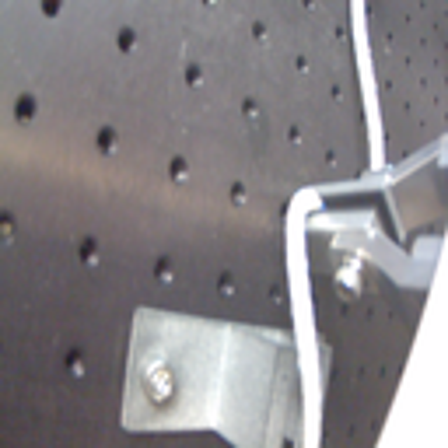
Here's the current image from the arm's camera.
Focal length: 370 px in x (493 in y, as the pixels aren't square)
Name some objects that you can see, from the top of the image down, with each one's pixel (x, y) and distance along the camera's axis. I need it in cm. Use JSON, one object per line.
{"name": "white cable", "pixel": [358, 15], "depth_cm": 16.5}
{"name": "white cable", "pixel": [306, 337], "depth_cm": 11.0}
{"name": "silver screw", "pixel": [159, 383], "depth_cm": 10.3}
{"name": "silver metal bracket", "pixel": [236, 383], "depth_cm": 11.5}

